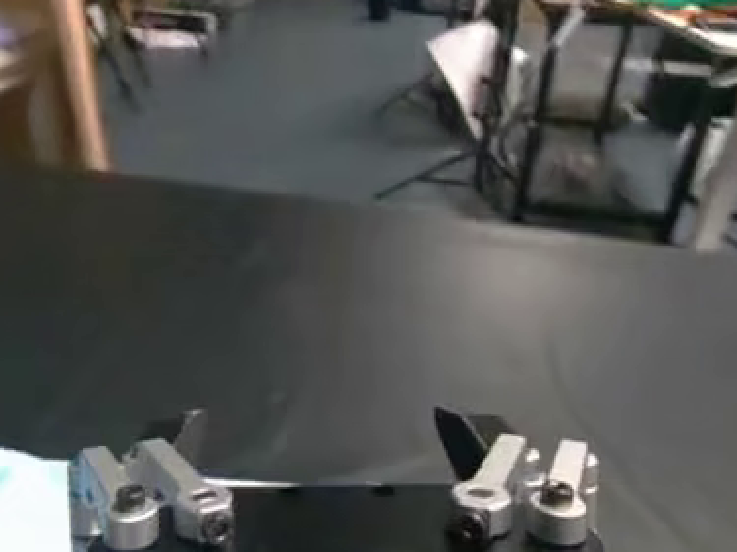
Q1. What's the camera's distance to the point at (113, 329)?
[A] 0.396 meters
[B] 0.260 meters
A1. A

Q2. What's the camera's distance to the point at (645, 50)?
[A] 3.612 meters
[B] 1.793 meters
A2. A

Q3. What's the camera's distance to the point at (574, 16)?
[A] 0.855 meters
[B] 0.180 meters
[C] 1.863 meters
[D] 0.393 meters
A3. C

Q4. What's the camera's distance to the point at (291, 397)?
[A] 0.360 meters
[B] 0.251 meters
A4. A

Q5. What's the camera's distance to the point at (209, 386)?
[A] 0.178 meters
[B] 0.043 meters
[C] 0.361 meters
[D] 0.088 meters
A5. C

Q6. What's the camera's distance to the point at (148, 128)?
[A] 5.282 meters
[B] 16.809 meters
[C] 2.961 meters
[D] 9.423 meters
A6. C

